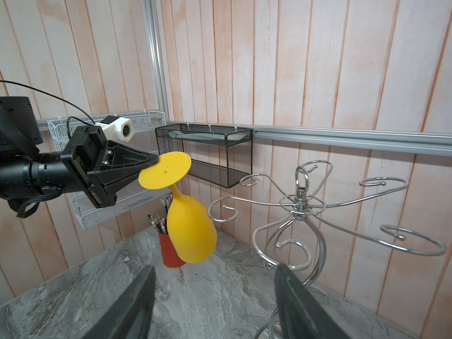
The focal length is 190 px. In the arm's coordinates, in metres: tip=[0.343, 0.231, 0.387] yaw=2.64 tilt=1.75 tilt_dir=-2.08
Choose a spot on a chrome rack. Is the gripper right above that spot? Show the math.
Chrome rack: at (301, 202)
Going straight down, the gripper lands: below the picture
Error right in the picture ≈ 0.116 m
Error up in the picture ≈ 0.150 m
Picture right, in the arm's axes = (cos(yaw), sin(yaw)) = (cos(2.64), sin(2.64)) = (-0.877, 0.481)
Picture up, in the arm's axes = (-sin(yaw), cos(yaw)) = (-0.481, -0.877)
Move = error right × picture right + error up × picture up = 0.116 × (-0.877, 0.481) + 0.150 × (-0.481, -0.877) = (-0.174, -0.076) m
Target = tip + move = (0.343, 0.231) + (-0.174, -0.076) = (0.169, 0.155) m
Length of the move = √((-0.174)² + (-0.076)²) = 0.190 m
Lined up (within 0.02 m)? 0.190 ≥ 0.02, so no
